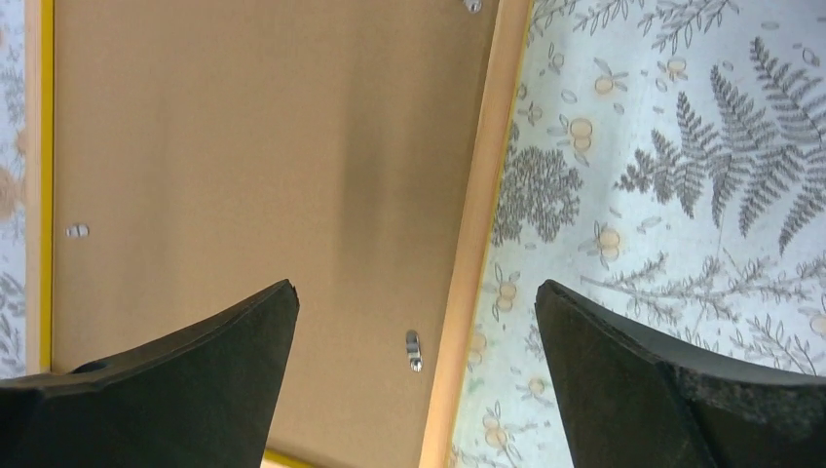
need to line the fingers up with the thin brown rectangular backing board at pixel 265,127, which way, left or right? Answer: From what I can see, left.
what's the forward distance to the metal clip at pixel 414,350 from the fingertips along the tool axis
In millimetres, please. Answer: Approximately 32 mm.
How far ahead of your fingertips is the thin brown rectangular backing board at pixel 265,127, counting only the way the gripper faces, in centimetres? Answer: About 14.5 cm, forward only.
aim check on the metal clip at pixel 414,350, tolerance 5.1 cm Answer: No
